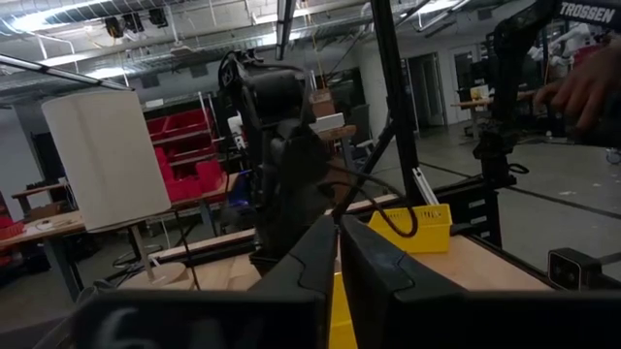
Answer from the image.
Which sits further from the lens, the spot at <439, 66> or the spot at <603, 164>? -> That would be the spot at <439, 66>.
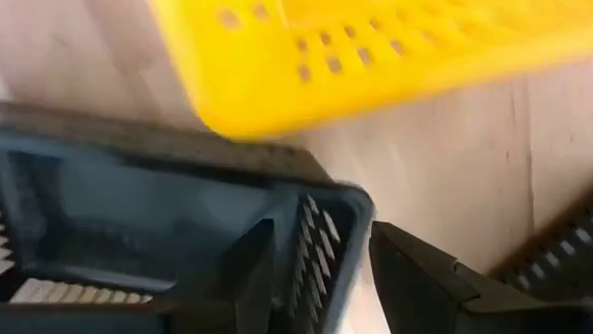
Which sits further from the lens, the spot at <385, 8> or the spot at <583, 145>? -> That would be the spot at <583, 145>.
